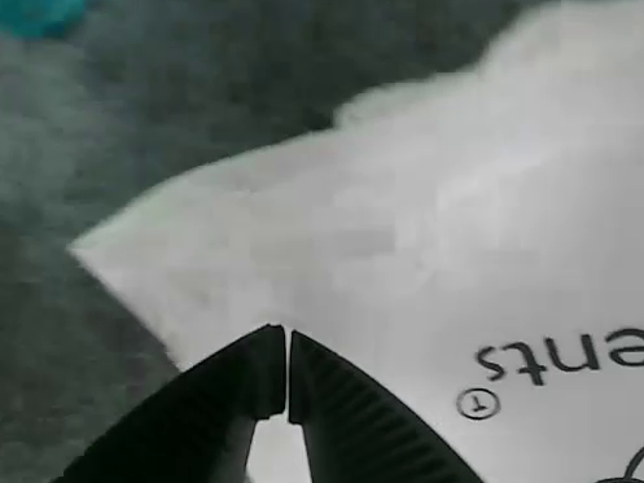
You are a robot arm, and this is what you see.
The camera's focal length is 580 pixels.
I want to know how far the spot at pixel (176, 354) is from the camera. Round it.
The depth is 7 inches.
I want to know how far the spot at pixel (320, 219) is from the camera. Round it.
The depth is 6 inches.
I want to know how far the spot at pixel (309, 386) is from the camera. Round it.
The depth is 4 inches.
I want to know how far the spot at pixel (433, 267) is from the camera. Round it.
The depth is 6 inches.
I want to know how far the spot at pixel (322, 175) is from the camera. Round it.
The depth is 6 inches.
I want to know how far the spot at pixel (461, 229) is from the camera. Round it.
The depth is 6 inches.
